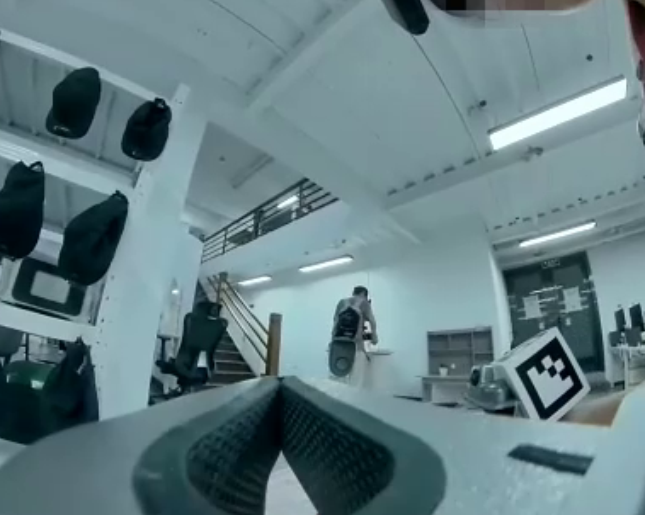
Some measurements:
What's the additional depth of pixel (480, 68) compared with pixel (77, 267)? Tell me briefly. Pixel (480, 68) sits 3.7 feet further back.
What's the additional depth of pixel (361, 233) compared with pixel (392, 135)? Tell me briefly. Pixel (361, 233) sits 6.2 feet further back.
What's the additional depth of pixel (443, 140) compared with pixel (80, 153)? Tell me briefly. Pixel (443, 140) sits 4.6 feet further back.
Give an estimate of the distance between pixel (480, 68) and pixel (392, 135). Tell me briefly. ~3.1 feet
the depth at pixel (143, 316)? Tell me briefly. Around 3.1 feet.
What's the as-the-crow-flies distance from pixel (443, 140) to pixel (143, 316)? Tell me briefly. Around 9.2 feet, point to point.
